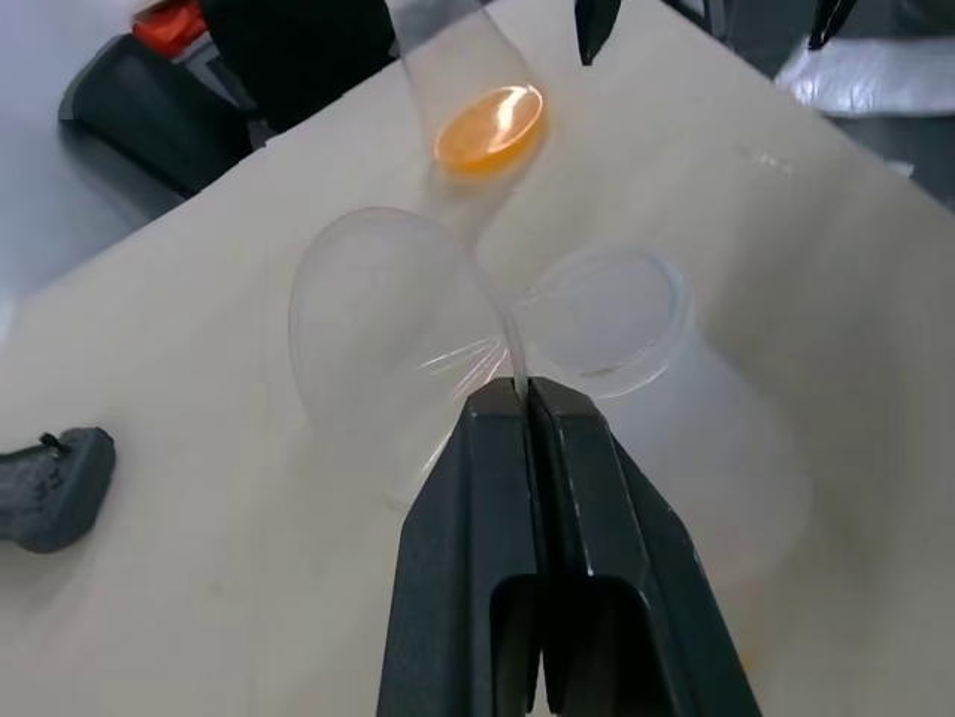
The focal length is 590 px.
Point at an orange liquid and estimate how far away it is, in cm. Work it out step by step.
Pixel: (493, 133)
Opposite edges: (446, 167), (541, 96)
Size in pixels = √((541 - 446)² + (167 - 96)²) = 119 px
Actual size ≈ 9.4 cm
Depth = focal length · actual size / size in pixels = 590 · 9.4 / 119 = 46.6 cm
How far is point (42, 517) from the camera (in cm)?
44.1
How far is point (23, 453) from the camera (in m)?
0.527
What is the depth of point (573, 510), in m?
0.062
